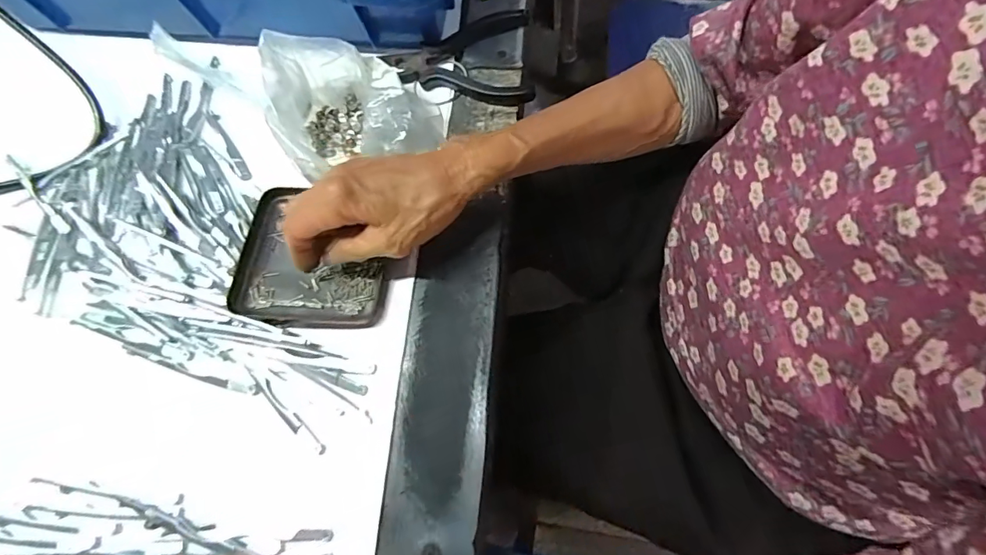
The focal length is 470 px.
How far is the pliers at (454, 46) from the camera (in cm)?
38.5
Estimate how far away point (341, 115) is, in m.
0.322
